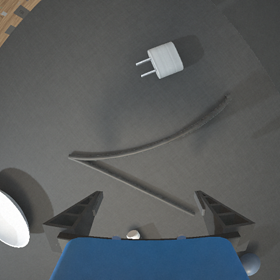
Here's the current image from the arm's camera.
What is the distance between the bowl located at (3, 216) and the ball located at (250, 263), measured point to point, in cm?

Estimated: 39.1 cm.

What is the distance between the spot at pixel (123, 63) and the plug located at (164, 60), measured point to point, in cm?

Estimated: 4.3 cm.

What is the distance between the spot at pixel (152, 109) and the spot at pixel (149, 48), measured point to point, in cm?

Estimated: 6.5 cm.

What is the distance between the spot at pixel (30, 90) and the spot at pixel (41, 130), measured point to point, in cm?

Estimated: 5.0 cm.

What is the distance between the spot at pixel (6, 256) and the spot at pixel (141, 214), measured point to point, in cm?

Estimated: 30.9 cm.

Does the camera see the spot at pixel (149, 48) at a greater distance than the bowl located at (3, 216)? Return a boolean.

False

